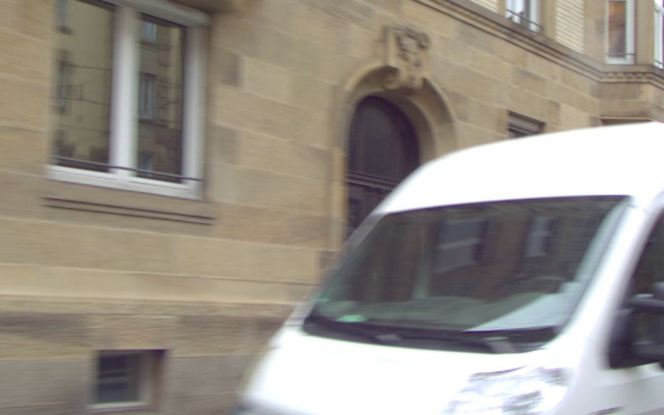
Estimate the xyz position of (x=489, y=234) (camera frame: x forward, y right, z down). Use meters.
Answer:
(5.17, 1.04, 0.19)

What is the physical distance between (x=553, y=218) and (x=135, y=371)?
475 cm

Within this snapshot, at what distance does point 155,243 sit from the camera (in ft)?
23.7

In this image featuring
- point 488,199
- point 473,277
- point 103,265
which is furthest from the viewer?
point 103,265

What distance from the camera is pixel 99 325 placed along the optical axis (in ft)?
21.9

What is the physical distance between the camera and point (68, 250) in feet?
21.5

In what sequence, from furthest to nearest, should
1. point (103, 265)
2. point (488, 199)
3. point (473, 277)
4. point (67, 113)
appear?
point (67, 113) → point (103, 265) → point (473, 277) → point (488, 199)

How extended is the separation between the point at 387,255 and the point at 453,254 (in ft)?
2.08

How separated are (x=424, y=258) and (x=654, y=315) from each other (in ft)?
7.04

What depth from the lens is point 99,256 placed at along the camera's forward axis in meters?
6.79

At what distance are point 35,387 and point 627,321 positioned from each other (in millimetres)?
4866

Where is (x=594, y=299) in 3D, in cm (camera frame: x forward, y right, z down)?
(331, 111, 38)

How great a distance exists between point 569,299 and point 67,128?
35.0ft

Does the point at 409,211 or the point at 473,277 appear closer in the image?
the point at 409,211

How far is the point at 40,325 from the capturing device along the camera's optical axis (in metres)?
6.30

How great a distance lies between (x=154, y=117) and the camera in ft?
36.2

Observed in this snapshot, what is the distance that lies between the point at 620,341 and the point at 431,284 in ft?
7.22

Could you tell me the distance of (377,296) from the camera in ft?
16.5

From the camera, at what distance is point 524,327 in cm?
348

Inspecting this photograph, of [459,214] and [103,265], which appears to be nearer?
[459,214]

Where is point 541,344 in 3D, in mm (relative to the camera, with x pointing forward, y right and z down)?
(3232, 876, 556)

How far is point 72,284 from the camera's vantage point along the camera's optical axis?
6566 millimetres

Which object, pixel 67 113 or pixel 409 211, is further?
pixel 67 113
